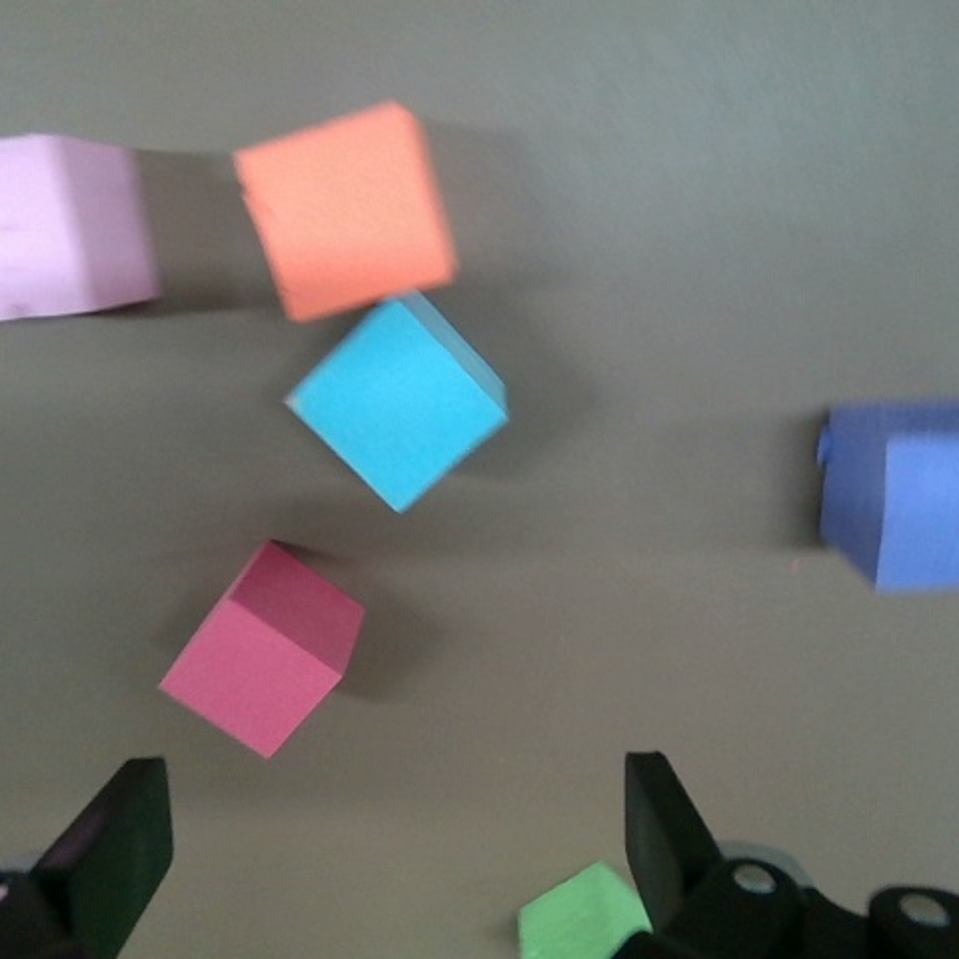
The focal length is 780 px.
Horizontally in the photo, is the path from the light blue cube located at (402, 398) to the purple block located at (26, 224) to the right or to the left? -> left
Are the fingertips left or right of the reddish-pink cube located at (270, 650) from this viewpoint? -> right
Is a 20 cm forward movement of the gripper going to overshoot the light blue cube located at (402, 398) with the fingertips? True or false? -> true
